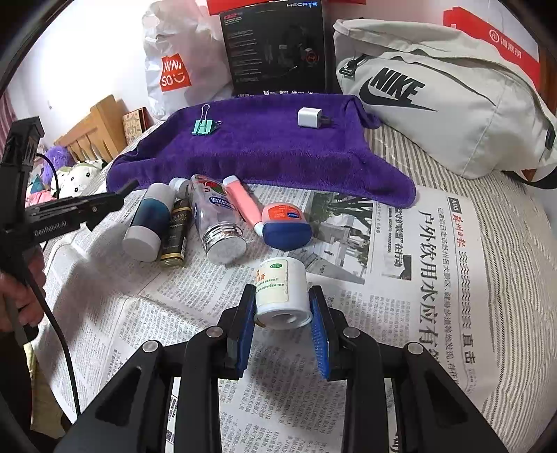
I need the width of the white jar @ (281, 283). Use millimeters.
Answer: 26 mm
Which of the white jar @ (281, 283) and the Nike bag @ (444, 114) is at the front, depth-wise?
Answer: the white jar
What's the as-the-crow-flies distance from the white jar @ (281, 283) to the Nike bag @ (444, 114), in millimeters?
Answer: 265 mm
